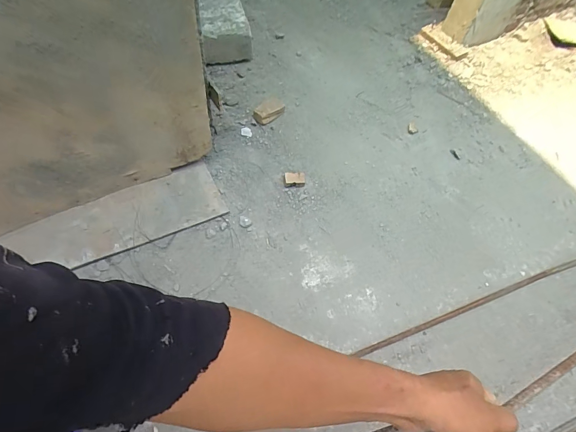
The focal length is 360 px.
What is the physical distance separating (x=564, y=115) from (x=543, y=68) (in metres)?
0.253

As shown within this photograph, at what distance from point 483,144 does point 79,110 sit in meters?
1.025

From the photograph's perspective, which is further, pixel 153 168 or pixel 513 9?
pixel 513 9

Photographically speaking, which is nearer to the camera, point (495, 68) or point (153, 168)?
point (153, 168)

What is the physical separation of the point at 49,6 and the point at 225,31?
67.1 cm

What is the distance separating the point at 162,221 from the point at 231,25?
2.261 feet

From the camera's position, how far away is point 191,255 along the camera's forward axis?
0.807 metres

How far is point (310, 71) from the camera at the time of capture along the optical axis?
1.198 meters

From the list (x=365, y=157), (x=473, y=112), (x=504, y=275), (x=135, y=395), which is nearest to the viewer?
(x=135, y=395)

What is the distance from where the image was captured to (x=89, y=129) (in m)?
0.702

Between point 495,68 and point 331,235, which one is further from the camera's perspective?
point 495,68

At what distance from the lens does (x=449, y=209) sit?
0.935 metres

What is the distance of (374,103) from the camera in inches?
44.56

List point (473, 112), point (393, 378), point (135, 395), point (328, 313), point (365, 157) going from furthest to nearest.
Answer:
1. point (473, 112)
2. point (365, 157)
3. point (328, 313)
4. point (393, 378)
5. point (135, 395)

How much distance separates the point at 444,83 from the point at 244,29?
0.667 m

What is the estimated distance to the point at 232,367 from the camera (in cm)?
26.6

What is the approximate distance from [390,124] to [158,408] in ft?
3.284

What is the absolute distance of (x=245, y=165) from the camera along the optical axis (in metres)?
0.956

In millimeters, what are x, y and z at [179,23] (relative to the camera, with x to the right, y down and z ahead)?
(-197, -346, 644)

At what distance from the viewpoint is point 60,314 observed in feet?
0.639

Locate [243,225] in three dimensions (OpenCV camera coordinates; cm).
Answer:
(-10.6, 2.4, 85.3)

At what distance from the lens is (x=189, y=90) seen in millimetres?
754

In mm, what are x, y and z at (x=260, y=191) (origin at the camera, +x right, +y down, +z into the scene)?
(-72, -61, 913)
